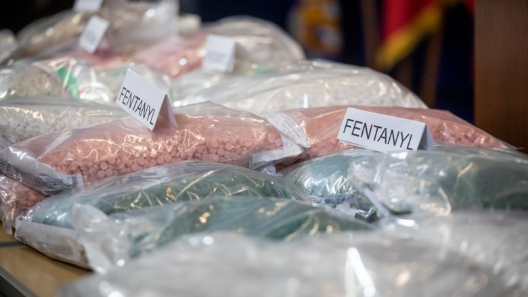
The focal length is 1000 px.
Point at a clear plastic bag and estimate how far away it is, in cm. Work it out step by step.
Pixel: (200, 220)
Edge pixels: (78, 234), (371, 226)
Span in the image = sqrt((371 - 78)^2 + (234 - 226)^2) = 293 px
Physical span: about 23.4 cm
Distance = focal length * physical span / span in the image = 1000 * 23.4 / 293 = 79.9 cm
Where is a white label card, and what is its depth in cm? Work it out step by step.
Pixel: (384, 132)
Edge pixels: (341, 126), (432, 139)
Span in the image = sqrt((432 - 341)^2 + (139 - 126)^2) = 92 px
Physical span: about 8.8 cm
Distance = focal length * physical span / span in the image = 1000 * 8.8 / 92 = 95.7 cm
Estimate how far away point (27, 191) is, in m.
0.955
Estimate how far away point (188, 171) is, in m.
0.925
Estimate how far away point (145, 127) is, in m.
0.993
